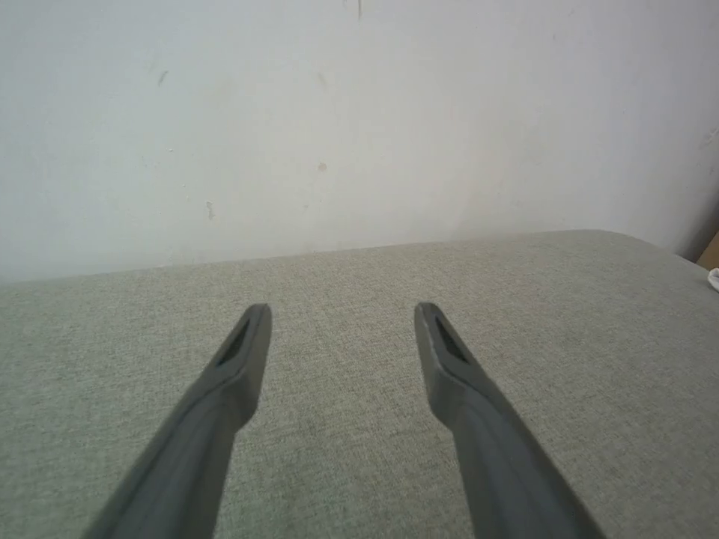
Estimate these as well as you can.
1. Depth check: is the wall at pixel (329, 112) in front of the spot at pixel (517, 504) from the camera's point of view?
no
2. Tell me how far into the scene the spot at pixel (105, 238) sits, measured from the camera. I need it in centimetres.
37.2 centimetres
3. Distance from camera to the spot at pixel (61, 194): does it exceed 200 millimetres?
yes
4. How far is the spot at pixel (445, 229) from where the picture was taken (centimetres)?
53.5 centimetres
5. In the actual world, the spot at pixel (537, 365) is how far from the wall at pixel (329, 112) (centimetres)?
30.6 centimetres
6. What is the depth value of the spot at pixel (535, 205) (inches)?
22.7 inches
